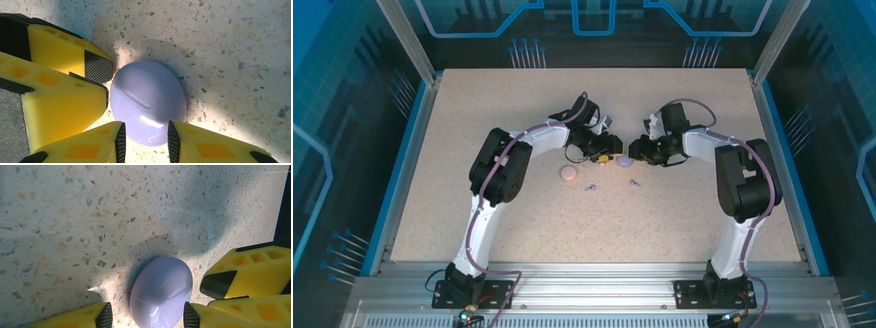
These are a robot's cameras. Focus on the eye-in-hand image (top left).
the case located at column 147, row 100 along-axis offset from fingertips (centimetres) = 1.3
